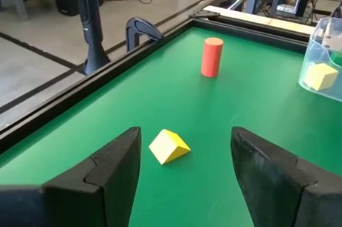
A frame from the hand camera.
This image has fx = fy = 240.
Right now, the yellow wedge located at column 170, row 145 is 6 in from the gripper tips.
